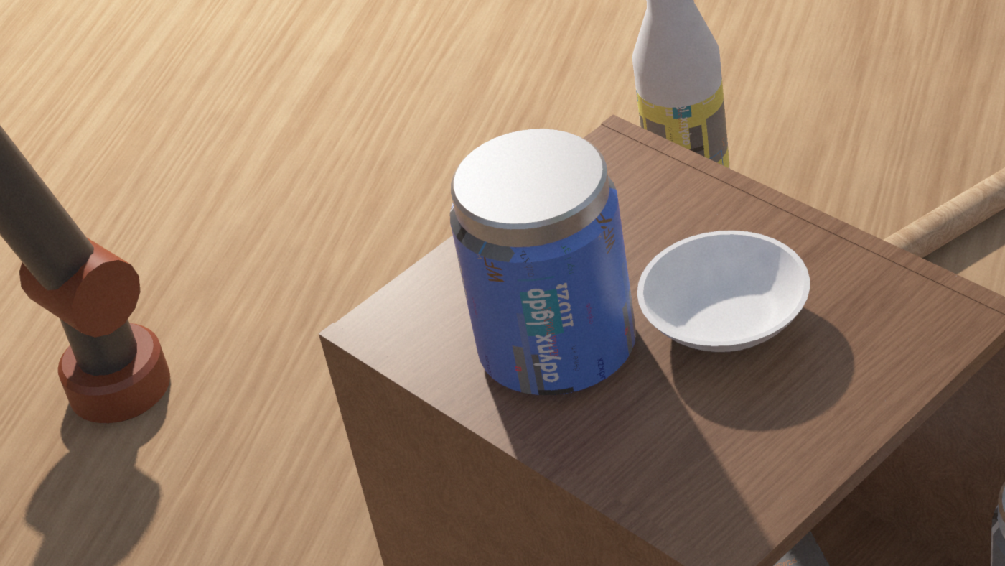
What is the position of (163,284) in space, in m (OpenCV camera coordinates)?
(-0.252, 0.001, 1.471)

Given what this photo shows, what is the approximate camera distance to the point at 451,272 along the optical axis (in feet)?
3.567

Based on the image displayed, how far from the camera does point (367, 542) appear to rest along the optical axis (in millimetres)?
1248

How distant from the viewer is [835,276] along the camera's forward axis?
1040 millimetres

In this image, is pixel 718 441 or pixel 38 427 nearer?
pixel 718 441

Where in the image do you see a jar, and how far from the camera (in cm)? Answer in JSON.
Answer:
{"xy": [543, 261], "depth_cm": 93.7}

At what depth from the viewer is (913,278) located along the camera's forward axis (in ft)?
3.380

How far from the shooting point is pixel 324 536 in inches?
49.48

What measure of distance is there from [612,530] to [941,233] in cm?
51.0

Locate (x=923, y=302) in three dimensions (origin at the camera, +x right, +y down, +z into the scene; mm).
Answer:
(216, 10, 1016)

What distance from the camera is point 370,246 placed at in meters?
1.469

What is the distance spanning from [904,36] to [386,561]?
25.81 inches

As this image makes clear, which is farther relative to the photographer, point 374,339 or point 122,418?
point 122,418

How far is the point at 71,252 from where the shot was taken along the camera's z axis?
1280 mm

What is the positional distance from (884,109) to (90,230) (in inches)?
24.30

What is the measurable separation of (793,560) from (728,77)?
54.1 cm

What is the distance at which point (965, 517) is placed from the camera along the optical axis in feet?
3.686

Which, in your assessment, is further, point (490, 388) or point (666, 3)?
point (666, 3)
